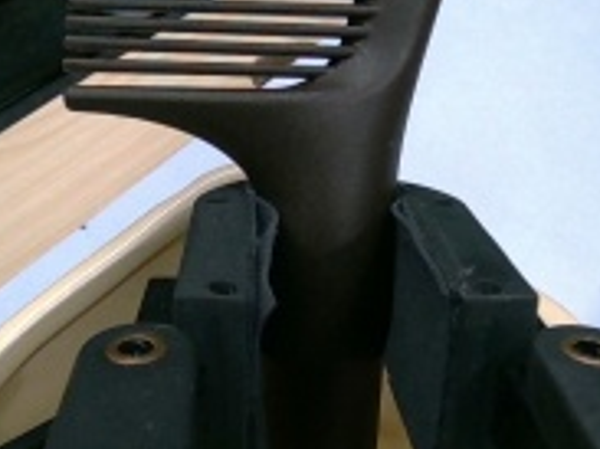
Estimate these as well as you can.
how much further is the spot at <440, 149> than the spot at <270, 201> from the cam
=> Approximately 7.7in
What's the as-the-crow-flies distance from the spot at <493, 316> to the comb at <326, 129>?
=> Approximately 1.3in
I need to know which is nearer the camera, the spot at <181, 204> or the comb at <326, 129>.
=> The comb at <326, 129>
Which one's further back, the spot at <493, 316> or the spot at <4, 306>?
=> The spot at <4, 306>
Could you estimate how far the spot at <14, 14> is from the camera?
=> Approximately 59.9in
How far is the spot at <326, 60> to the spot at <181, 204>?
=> Approximately 1.8in
